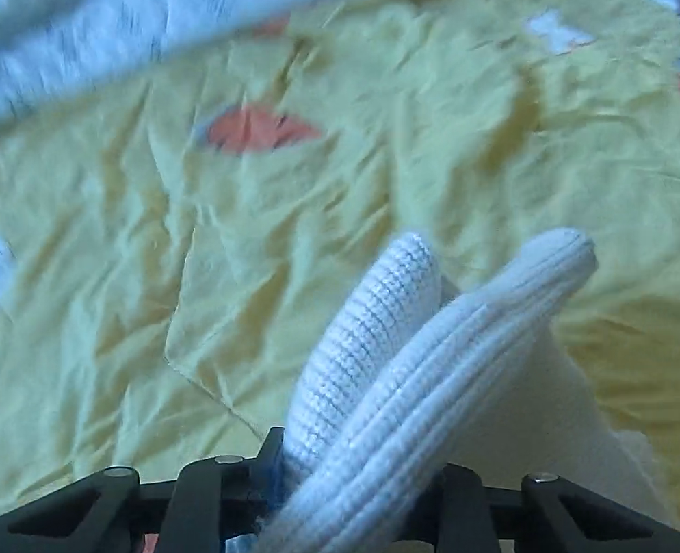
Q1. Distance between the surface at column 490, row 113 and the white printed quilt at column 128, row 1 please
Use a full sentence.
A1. The white printed quilt at column 128, row 1 lies at a distance from the surface at column 490, row 113 of about 33.4 centimeters.

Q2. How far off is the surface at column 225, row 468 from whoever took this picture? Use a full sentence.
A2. The depth at the surface at column 225, row 468 is 9.0 centimeters.

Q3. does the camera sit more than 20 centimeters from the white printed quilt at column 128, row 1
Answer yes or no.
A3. yes

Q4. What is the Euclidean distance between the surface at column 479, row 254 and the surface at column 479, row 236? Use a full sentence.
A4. The segment joining the surface at column 479, row 254 and the surface at column 479, row 236 has a length of 1.3 centimeters.

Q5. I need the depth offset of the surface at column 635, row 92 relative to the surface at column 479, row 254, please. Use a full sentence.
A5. Compared with the surface at column 479, row 254, the surface at column 635, row 92 is farther from the lens by 5.4 centimeters.

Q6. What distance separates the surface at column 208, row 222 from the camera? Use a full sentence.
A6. From where the picture was taken, the surface at column 208, row 222 is about 29.9 centimeters away.

